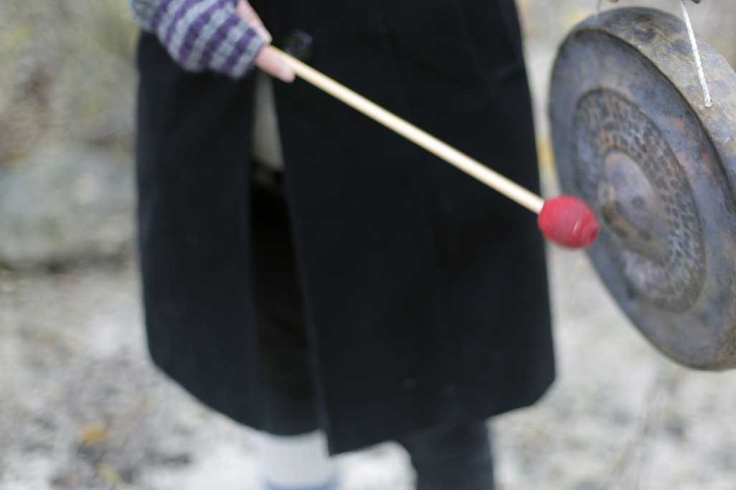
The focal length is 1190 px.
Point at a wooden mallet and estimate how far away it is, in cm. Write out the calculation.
Location: (551, 213)
Opposite edges: (270, 50), (595, 236)
Apparent span = sqrt((595 - 270)^2 + (236 - 50)^2) = 374 px
Actual span ≈ 36.1 cm
Depth = focal length * actual span / apparent span = 1190 * 36.1 / 374 = 114.9 cm
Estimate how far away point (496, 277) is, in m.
1.293
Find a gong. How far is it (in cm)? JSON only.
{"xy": [676, 188], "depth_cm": 108.8}
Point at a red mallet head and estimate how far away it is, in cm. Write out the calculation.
Location: (568, 222)
Opposite edges: (541, 209), (597, 236)
Apparent span = sqrt((597 - 541)^2 + (236 - 209)^2) = 62 px
Actual span ≈ 5.8 cm
Depth = focal length * actual span / apparent span = 1190 * 5.8 / 62 = 111.3 cm
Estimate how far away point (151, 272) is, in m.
1.355
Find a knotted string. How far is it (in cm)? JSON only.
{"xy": [692, 46], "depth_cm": 104.8}
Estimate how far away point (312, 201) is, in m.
1.221
